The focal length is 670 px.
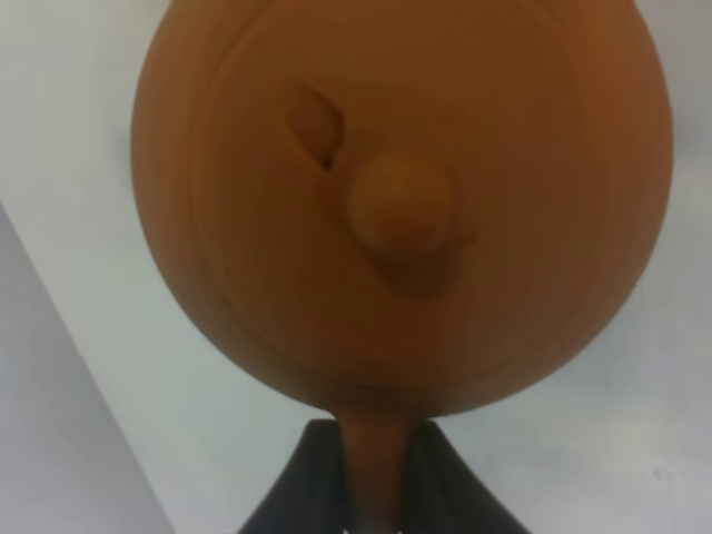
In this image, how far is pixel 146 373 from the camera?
0.300 metres

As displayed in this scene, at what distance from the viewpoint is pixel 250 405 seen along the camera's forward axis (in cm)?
28.6

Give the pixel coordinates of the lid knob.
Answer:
(406, 213)

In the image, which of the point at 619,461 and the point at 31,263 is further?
the point at 31,263

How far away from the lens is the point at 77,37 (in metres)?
0.217

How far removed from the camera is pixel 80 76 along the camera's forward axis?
225 millimetres

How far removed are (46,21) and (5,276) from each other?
123mm

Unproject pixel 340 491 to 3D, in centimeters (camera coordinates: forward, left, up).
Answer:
(10.4, 0.3, -3.4)

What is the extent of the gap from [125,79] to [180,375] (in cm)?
12.9

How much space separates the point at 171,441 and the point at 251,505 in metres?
0.049

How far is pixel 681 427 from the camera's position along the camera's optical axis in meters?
0.202

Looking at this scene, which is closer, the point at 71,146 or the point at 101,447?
the point at 71,146

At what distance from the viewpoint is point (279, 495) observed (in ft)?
0.304

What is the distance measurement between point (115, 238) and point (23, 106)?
2.21 inches

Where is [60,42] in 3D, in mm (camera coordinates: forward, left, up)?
(221, 98, 74)

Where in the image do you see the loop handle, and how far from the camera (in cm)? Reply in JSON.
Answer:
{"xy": [375, 451], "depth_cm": 9.8}

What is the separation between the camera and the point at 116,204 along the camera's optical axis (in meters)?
0.251

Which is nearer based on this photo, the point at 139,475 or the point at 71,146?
the point at 71,146

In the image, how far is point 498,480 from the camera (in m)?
0.246
